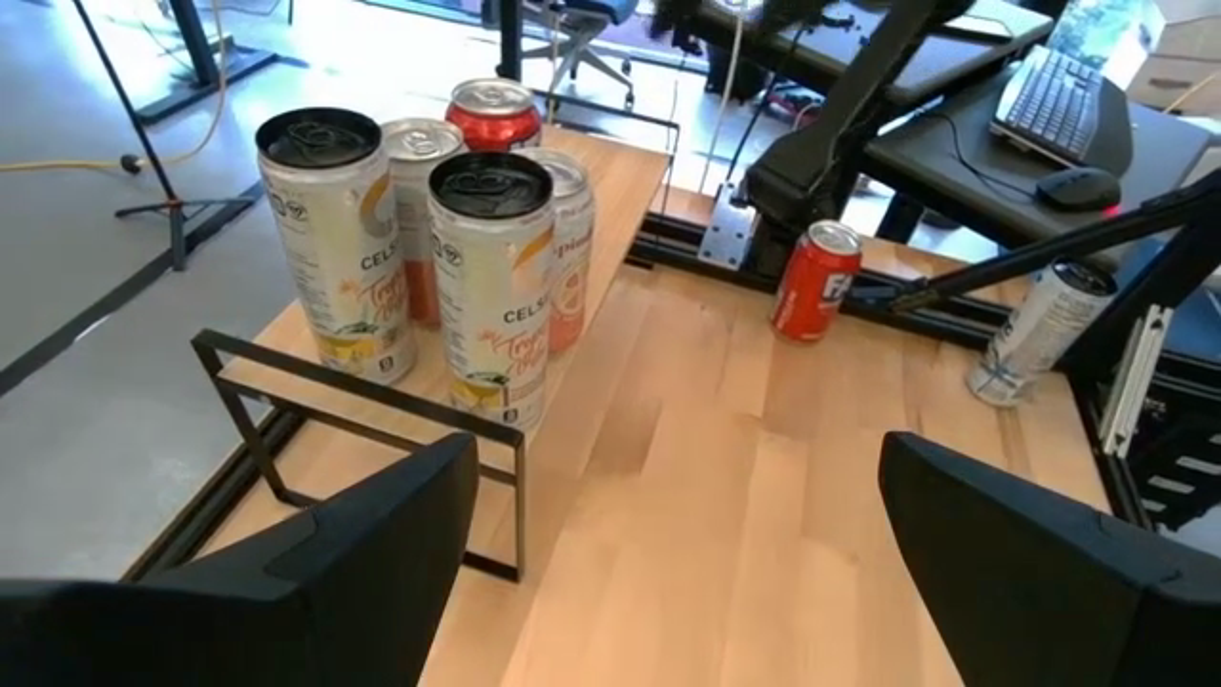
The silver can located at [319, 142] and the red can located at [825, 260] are 18 inches apart.
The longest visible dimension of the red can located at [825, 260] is 5 inches.
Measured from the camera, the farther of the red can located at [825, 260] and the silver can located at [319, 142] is the red can.
